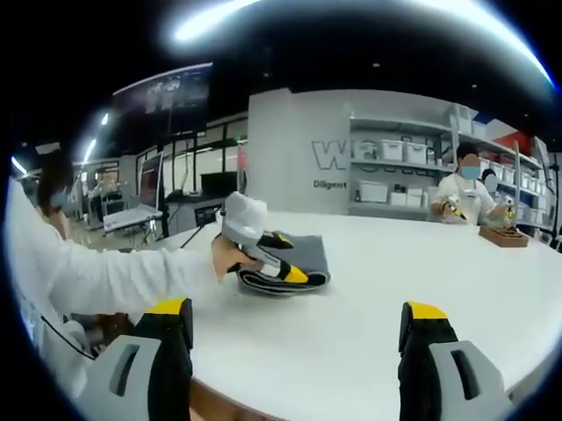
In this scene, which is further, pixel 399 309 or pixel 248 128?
pixel 248 128

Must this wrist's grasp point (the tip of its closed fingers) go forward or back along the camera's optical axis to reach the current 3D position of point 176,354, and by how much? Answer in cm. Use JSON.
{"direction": "back", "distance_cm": 7.4}

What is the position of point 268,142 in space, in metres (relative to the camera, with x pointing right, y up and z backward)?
(-0.356, 1.229, -2.820)

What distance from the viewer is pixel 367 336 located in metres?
0.239

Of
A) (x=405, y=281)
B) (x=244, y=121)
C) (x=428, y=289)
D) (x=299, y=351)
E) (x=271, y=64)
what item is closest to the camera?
(x=299, y=351)

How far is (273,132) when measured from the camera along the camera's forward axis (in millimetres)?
2766

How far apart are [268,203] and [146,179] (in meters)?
2.390

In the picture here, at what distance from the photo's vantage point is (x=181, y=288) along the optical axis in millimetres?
238

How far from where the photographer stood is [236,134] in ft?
11.471

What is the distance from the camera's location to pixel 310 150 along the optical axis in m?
2.808

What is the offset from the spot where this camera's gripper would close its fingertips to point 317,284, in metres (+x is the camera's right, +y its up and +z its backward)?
(0.046, -0.083, -0.242)

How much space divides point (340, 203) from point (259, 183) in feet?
4.392

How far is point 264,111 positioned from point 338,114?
120.8 centimetres

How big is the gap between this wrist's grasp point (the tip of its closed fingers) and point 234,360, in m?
0.183

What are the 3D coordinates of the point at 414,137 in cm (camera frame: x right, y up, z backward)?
(194.6, 127.0, -222.4)

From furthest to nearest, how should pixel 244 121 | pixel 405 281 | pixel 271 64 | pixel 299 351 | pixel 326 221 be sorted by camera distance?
pixel 244 121 → pixel 271 64 → pixel 326 221 → pixel 405 281 → pixel 299 351

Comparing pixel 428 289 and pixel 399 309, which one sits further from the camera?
pixel 428 289

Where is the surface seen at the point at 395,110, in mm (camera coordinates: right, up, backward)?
(1670, 1722, -2233)

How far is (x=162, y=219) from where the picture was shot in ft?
2.492

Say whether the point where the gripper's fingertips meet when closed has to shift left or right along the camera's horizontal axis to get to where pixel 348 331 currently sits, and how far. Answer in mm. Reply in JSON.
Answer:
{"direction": "right", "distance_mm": 84}

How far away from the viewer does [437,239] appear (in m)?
0.672

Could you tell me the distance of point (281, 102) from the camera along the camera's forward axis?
2.626 meters

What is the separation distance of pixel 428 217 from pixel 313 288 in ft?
5.056

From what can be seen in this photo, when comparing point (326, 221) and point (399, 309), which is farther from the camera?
point (326, 221)

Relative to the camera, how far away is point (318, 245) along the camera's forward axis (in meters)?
0.607

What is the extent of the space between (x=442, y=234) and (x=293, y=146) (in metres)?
2.574

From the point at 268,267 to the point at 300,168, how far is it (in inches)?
107.92
